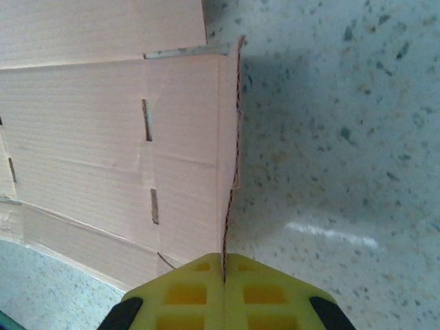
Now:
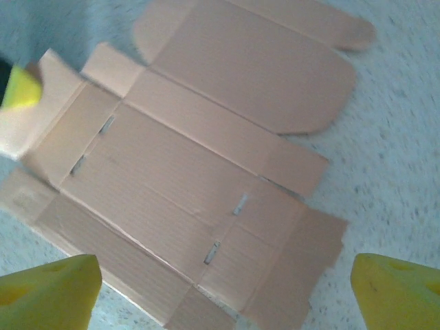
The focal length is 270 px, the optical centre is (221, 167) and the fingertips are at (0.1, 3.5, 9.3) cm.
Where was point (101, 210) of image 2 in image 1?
[50, 206]
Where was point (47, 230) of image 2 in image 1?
[34, 244]
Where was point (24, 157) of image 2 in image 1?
out of view
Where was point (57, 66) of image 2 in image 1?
out of view
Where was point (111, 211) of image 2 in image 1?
[56, 204]
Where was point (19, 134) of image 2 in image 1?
out of view
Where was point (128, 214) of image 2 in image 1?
[67, 200]
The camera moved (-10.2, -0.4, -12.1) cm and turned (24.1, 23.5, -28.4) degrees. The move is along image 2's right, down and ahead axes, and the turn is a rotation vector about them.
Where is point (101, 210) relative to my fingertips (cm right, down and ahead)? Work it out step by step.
Same point in image 1: (50, 206)
Lens distortion: small
Corrected for the turn = (50, 206) rotated by (-24.1, -23.5, 28.4) degrees = (-247, 196)
Parallax in x = -247 - 101 = -348 px
Pixels from centre = -247 - 221 = -468 px
Depth = (focal length * move right - pixels from centre * move ahead) / parallax = (270 * (-10.2) - (-468) * (-12.1)) / (-348) = (-2754 - 5662.8) / (-348) = -8416.8 / (-348) = 24.2 cm
Right of the camera = (x - centre x) * depth / focal length = (101 - 221) * 24.2 / 270 = -10.8 cm
Down from the camera = (y - centre y) * depth / focal length = (210 - 167) * 24.2 / 270 = 3.9 cm
Offset = (right, down, depth) - fingertips = (-10.8, 3.9, 24.2) - (0.1, 3.5, 9.3) = (-10.9, 0.4, 14.9) cm
Between the fingers? no
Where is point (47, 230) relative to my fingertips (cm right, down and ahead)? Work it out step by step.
Same point in image 1: (34, 244)
Lens distortion: small
Corrected for the turn = (34, 244) rotated by (-24.1, -23.5, 28.4) degrees = (-376, 243)
Parallax in x = -376 - 47 = -423 px
Pixels from centre = -376 - 221 = -597 px
Depth = (focal length * move right - pixels from centre * move ahead) / parallax = (270 * (-10.2) - (-597) * (-12.1)) / (-423) = (-2754 - 7223.7) / (-423) = -9977.7 / (-423) = 23.6 cm
Right of the camera ≈ -15.4 cm
Down from the camera ≈ 5.6 cm
Offset = (right, down, depth) - fingertips = (-15.4, 5.6, 23.6) - (0.1, 3.5, 9.3) = (-15.5, 2.1, 14.3) cm
Between the fingers? no
